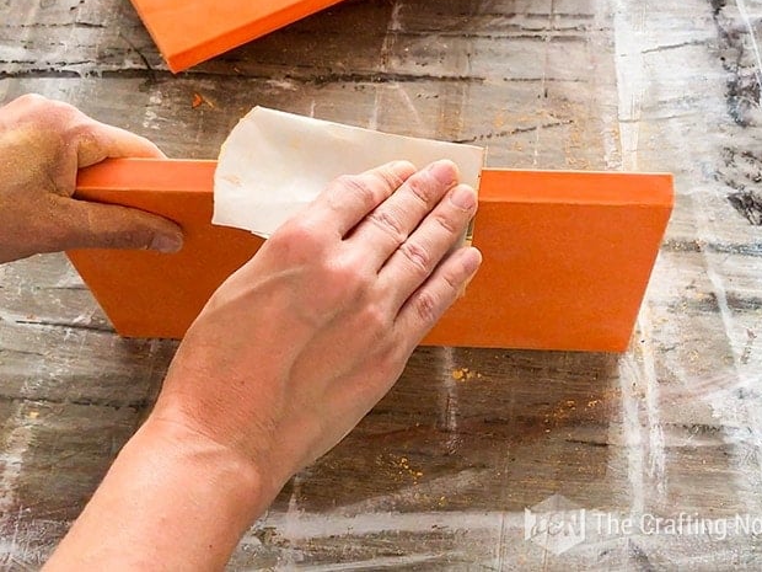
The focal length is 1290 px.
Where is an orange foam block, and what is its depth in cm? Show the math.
Location: (510, 298)
Opposite edges: (73, 254), (653, 258)
Apparent span = sqrt((653 - 73)**2 + (258 - 254)**2) = 580 px
Physical span ~ 27.5 cm
Depth = focal length * physical span / apparent span = 1290 * 27.5 / 580 = 61.2 cm
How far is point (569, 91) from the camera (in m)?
0.767
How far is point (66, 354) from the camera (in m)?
0.682
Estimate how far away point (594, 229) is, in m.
0.578
